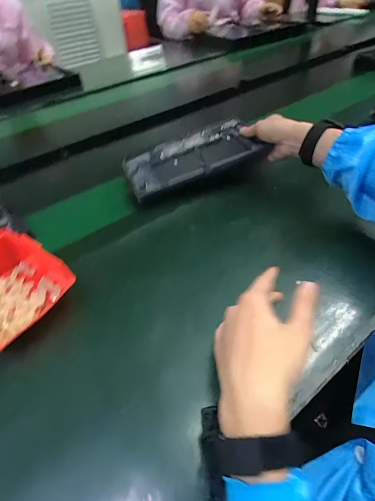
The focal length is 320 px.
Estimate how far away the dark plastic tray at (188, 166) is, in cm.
62.8
